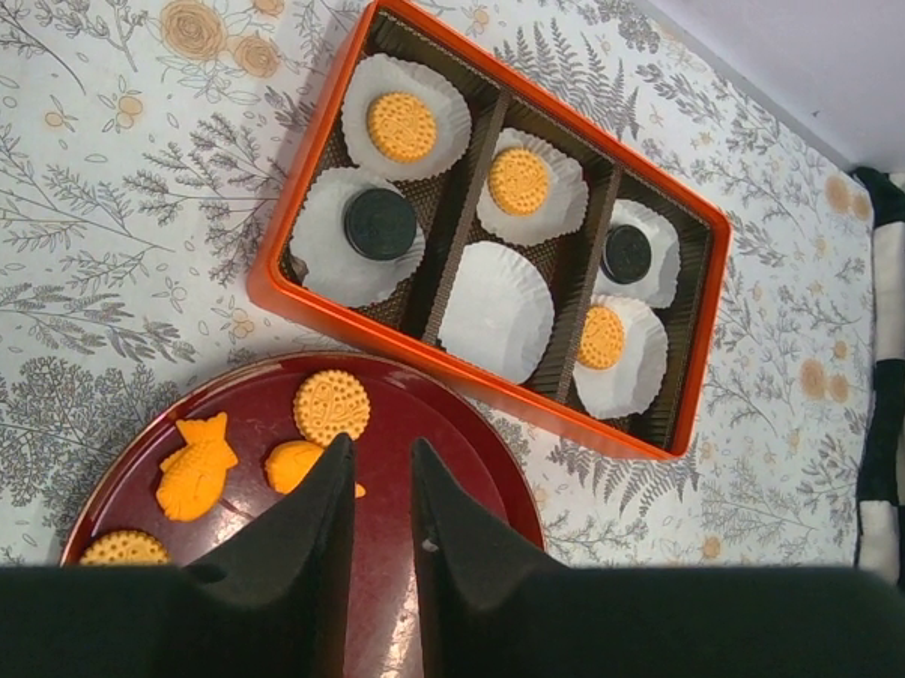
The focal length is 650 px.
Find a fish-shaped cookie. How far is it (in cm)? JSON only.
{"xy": [196, 466], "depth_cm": 35.2}
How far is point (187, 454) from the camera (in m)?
0.354
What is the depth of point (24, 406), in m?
0.337
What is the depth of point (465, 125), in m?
0.442
